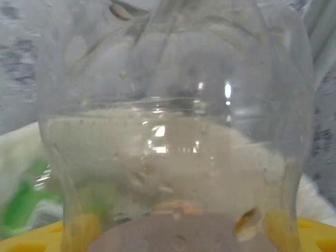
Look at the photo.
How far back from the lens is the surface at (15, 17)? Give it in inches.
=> around 8.8 inches
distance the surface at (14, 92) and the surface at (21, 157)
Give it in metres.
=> around 0.112 metres
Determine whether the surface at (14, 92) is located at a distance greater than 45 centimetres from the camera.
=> no
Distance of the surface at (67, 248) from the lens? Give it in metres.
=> around 0.071 metres
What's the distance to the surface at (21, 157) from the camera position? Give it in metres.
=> around 0.190 metres
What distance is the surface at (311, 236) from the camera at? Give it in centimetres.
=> around 7.0 centimetres
